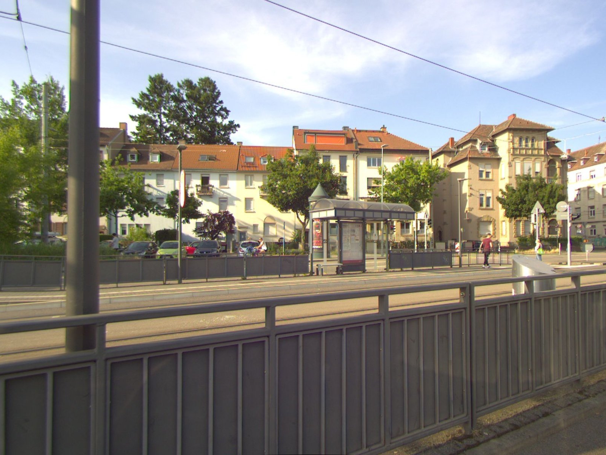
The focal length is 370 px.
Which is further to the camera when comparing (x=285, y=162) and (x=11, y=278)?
(x=285, y=162)

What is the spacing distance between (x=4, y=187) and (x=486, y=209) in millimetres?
51778

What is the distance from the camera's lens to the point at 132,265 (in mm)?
12265

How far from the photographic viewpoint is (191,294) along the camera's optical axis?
10072mm

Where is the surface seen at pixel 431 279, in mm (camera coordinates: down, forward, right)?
(1845, 13658, 4757)

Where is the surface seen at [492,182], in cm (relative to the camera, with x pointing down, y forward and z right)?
(-596, 5139, 2644)

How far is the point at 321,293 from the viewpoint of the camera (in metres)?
10.3

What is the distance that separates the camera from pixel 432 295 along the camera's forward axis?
989 cm

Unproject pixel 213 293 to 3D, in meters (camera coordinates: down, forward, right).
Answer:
(1.76, 10.37, -2.46)

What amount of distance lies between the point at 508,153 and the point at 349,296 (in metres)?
48.9

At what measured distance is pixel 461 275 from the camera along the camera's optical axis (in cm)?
1523

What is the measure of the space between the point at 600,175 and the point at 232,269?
2939 inches

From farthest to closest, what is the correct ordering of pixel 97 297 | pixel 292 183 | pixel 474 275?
pixel 292 183 → pixel 474 275 → pixel 97 297

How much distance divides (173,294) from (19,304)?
3273 mm

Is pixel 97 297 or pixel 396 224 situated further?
pixel 396 224

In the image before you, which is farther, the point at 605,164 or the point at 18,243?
the point at 605,164

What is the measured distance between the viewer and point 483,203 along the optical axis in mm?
51361

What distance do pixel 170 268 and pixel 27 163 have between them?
15194 millimetres

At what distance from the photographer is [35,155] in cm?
2094

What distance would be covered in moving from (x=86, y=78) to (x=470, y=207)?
5513cm

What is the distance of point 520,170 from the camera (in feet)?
163

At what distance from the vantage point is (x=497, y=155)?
51.3 m

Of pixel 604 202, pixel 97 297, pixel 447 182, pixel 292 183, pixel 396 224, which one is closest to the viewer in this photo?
pixel 97 297
